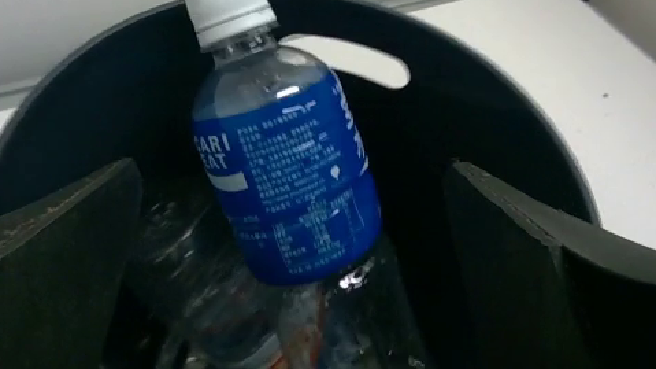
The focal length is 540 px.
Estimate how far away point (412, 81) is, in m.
0.24
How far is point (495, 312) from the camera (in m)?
0.11
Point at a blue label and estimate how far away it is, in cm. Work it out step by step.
Location: (286, 162)
Endpoints: (264, 105), (326, 275)
Size in pixels = √((326 - 264)² + (275 - 105)²) = 181 px
Physical size ≈ 6.7 cm
Distance from the camera = focal length × physical size / size in pixels = 540 × 6.7 / 181 = 20.0 cm
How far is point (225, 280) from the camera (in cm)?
23.1
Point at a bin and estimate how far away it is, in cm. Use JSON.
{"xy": [115, 100], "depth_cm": 21.8}
